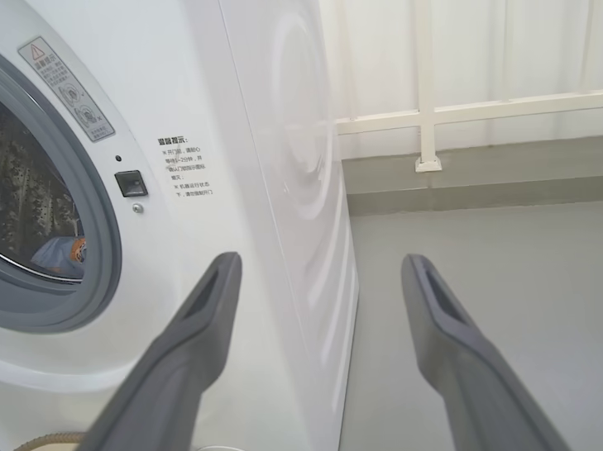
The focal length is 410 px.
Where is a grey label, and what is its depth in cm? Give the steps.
Pixel: (35, 52)
Opposite edges: (30, 43), (106, 136)
Size in pixels = √((106 − 30)² + (136 − 43)²) = 120 px
Physical size ≈ 8.2 cm
Depth = focal length × physical size / size in pixels = 410 × 8.2 / 120 = 28.0 cm
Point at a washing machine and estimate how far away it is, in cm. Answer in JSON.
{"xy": [58, 132], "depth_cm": 31.1}
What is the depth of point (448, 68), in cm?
100.1
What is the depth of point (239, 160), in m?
0.29
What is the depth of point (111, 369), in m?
0.45
